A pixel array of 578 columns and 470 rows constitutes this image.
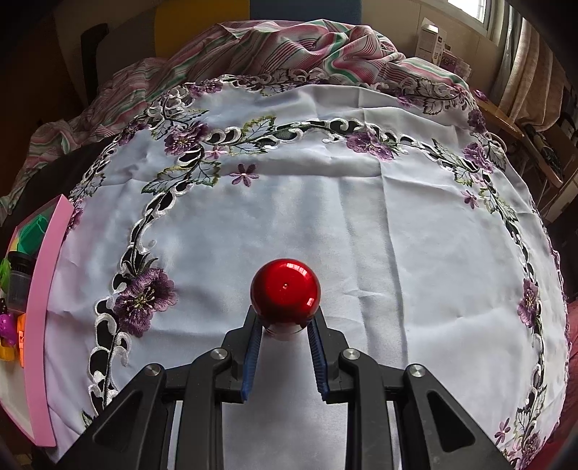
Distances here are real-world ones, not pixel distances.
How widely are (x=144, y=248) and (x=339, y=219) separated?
0.17 m

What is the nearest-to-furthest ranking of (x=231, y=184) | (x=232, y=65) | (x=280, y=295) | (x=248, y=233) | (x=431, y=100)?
(x=280, y=295) < (x=248, y=233) < (x=231, y=184) < (x=431, y=100) < (x=232, y=65)

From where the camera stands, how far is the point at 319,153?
8.30 inches

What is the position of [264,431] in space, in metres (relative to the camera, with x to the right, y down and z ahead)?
(-0.012, 0.111, 0.104)

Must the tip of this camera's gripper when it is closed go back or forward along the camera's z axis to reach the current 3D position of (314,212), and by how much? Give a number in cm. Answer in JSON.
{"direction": "forward", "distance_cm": 5.3}

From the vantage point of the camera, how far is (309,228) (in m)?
0.17

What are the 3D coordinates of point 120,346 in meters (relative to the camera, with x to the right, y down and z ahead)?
(-0.127, 0.072, 0.126)

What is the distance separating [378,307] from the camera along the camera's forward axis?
0.469 feet

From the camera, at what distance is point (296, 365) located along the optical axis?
0.416 ft

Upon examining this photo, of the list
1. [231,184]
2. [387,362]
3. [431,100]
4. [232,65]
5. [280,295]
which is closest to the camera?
[280,295]

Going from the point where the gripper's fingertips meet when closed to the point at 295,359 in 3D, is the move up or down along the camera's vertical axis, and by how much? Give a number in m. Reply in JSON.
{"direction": "down", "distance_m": 0.031}

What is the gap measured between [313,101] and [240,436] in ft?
1.23

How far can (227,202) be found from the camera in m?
0.19

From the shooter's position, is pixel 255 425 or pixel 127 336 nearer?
pixel 255 425

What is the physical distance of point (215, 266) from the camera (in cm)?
16.0

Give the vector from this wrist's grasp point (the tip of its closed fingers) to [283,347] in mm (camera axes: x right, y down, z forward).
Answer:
(-1, 24, 3)

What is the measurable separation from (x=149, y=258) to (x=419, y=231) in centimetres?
23.5

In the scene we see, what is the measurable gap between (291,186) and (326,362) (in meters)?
0.16

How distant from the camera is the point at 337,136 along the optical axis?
0.757 feet

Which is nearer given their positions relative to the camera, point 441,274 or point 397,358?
point 397,358

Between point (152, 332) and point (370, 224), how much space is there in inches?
7.56

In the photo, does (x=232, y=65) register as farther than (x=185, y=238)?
Yes

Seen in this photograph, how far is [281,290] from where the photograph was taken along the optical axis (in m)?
0.09

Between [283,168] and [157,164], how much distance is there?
0.15 m

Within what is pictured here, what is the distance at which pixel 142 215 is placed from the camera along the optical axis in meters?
0.18

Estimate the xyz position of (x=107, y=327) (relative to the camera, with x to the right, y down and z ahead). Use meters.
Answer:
(-0.143, 0.060, 0.130)

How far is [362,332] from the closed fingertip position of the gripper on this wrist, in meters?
0.05
